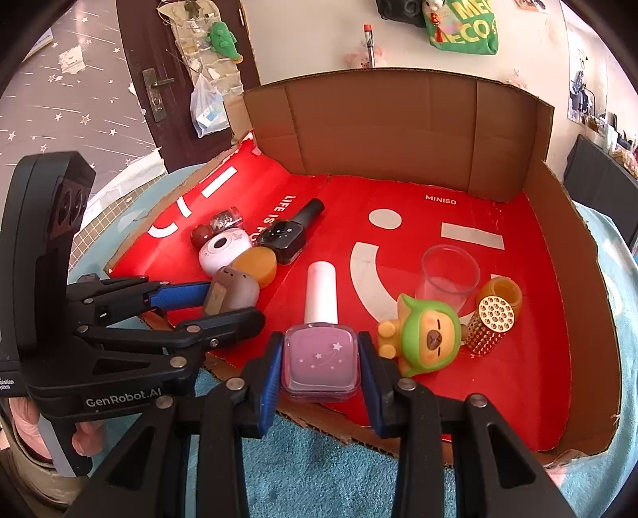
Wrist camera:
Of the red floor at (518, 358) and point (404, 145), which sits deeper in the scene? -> Point (404, 145)
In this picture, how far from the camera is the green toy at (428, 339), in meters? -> 0.108 m
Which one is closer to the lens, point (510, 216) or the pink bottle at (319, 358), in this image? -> The pink bottle at (319, 358)
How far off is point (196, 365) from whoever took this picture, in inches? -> 3.5 in
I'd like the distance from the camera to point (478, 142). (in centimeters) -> 18.4 cm
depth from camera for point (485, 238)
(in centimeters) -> 19.1 cm
